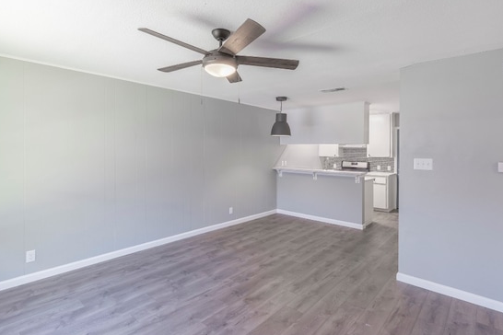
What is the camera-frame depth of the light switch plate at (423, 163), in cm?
289.0
